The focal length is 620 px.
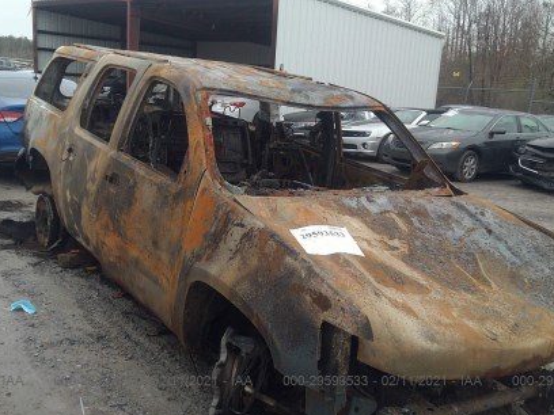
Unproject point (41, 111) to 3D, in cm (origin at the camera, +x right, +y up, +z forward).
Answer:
(-216, 88, 570)

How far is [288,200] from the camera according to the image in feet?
11.1

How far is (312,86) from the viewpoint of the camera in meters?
4.45

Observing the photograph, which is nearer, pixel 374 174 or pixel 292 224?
pixel 292 224

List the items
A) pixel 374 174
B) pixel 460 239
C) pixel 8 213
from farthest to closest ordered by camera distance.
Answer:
1. pixel 8 213
2. pixel 374 174
3. pixel 460 239

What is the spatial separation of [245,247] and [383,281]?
667 mm

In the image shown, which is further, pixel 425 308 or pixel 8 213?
pixel 8 213

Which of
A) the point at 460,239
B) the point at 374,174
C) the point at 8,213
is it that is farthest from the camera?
the point at 8,213

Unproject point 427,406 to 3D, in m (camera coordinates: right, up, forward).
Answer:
(0.65, -0.86, 2.68)

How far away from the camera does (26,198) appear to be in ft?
26.2

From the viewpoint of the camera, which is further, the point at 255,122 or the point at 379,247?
the point at 255,122

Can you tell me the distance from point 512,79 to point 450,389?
34.0 meters

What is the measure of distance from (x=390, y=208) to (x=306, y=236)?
818 millimetres

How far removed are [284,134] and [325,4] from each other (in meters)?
10.4

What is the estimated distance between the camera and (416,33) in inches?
747

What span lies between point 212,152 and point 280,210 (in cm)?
57

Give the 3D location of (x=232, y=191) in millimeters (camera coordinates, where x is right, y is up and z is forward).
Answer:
(-235, 83, 3309)

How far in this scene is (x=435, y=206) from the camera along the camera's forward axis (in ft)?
12.5

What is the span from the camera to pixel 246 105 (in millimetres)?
4826

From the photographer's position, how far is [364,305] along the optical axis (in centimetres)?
261

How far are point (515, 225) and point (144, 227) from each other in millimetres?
2260

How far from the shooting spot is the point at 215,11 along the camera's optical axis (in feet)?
59.6

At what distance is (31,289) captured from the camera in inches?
193
